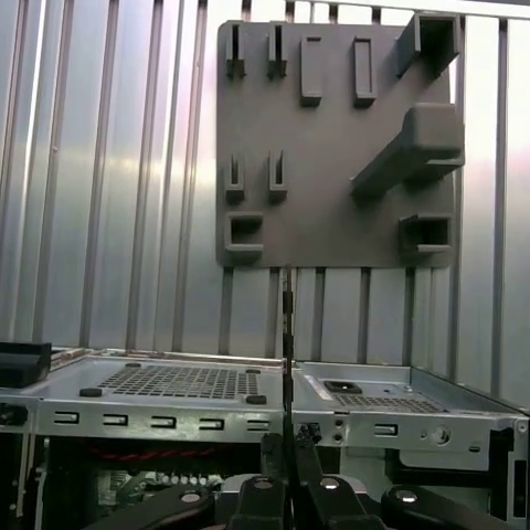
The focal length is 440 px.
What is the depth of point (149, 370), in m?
0.286
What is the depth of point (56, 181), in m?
0.374
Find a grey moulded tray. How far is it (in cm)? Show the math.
Pixel: (340, 129)
Opposite edges: (340, 24), (340, 266)
Size in the image = 266 - 24 = 242 px
True size ≈ 21.5 cm
Distance = focal length * true size / size in the image = 440 * 21.5 / 242 = 39.1 cm
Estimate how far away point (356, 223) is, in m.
0.376
